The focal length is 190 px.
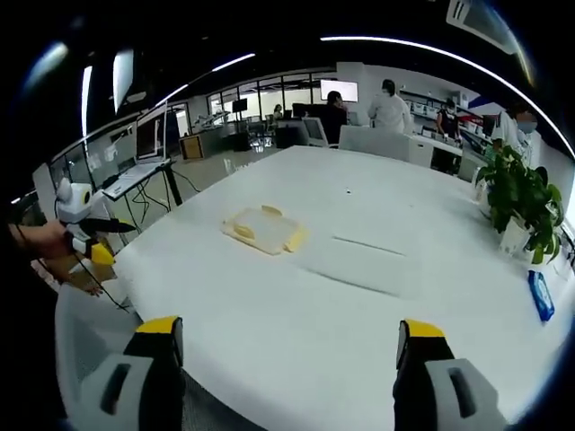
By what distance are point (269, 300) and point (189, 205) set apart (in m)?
0.48

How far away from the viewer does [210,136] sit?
168.63 inches

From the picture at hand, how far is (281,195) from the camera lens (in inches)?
22.65

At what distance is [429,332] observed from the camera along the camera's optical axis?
0.07m

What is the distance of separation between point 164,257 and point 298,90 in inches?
233.91

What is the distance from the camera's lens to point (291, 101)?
15.623 feet

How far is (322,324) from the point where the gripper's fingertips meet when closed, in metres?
0.14

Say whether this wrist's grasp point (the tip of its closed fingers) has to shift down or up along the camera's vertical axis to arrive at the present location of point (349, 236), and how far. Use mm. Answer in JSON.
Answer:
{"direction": "up", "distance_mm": 42}

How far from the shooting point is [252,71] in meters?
4.25

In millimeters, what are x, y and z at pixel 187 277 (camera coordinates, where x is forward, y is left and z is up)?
(327, 201, -92)

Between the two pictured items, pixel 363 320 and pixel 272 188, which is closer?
pixel 363 320

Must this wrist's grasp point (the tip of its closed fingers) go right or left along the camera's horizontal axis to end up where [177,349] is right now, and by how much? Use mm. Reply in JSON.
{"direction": "left", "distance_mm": 71}

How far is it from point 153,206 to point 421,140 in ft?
13.73

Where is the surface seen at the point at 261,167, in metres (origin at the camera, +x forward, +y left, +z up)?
(0.834, 0.126, 0.291)

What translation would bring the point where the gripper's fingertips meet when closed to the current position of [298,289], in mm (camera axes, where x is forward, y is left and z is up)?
(170, -4, -41)

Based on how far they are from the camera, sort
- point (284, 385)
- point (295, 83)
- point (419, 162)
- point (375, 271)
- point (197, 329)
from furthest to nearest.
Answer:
point (295, 83) > point (419, 162) > point (375, 271) > point (197, 329) > point (284, 385)

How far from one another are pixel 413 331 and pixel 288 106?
20.104 feet

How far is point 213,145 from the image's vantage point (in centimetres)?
444.5

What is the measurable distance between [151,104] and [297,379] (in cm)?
754.7

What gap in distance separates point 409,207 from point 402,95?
4.59 meters

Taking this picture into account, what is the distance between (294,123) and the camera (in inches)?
151.89

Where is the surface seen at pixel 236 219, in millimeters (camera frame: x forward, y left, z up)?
(470, 134, 28)

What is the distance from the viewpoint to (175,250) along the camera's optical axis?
39.1cm

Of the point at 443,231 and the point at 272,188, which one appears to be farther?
the point at 272,188

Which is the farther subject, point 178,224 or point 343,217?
point 178,224

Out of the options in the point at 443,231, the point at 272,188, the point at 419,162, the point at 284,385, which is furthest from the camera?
the point at 419,162

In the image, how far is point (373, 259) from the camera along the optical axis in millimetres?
334
